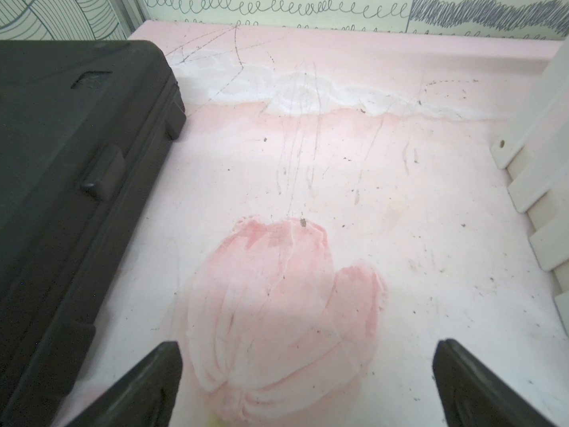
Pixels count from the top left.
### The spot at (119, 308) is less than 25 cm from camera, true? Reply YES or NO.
YES

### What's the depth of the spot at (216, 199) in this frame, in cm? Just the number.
20.1

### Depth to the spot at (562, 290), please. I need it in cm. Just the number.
14.3

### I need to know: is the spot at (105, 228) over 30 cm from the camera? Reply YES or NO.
NO

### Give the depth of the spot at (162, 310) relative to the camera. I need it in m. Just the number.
0.161

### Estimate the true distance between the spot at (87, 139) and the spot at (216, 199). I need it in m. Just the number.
0.079

